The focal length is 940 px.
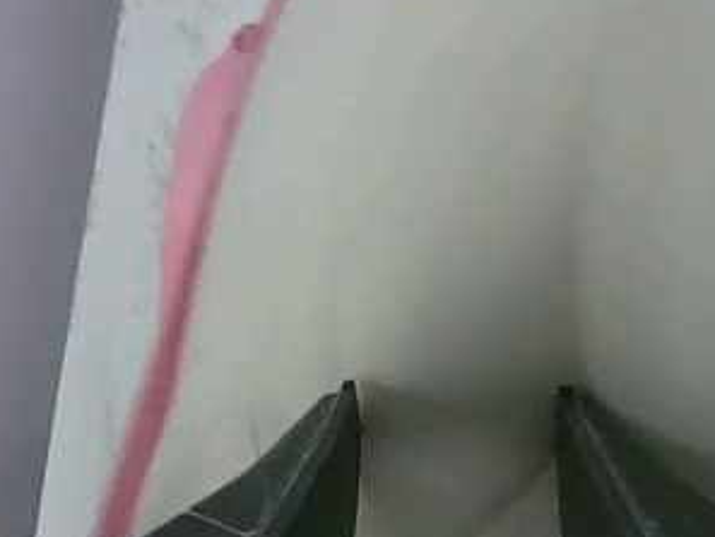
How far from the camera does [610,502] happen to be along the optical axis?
0.318 ft

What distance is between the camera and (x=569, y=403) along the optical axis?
0.133 metres

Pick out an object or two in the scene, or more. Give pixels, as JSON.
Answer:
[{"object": "pink pillowcase strip", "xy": [196, 176]}]

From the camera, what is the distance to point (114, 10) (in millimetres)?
772

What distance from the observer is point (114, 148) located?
69.5cm

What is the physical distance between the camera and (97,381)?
68.0 centimetres

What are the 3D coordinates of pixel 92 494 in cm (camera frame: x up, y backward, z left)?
(-15.6, -67.0, 18.1)

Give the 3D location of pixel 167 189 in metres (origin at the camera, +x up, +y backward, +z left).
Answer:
(0.050, -0.614, 0.119)

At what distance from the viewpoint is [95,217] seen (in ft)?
2.326

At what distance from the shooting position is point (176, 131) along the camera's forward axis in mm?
626

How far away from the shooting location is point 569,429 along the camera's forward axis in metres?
0.125
